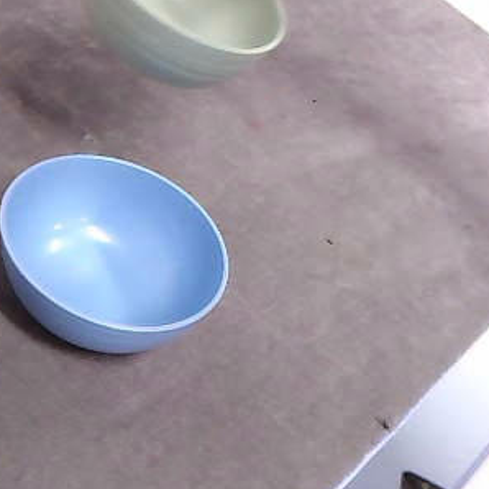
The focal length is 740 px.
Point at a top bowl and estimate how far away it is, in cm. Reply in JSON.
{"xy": [182, 5], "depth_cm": 50.1}
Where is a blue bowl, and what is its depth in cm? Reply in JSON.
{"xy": [117, 258], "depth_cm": 48.5}
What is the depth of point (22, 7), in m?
0.635
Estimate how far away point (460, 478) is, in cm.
50.9
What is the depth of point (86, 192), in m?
0.475
